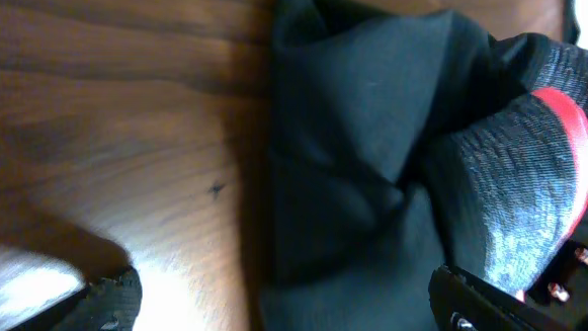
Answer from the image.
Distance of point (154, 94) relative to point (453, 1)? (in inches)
8.1
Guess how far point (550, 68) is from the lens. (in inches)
5.9
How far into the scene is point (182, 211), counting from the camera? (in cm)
10.4
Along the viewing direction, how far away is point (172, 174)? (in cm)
10.0
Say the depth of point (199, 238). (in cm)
11.0
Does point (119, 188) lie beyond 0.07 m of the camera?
Yes
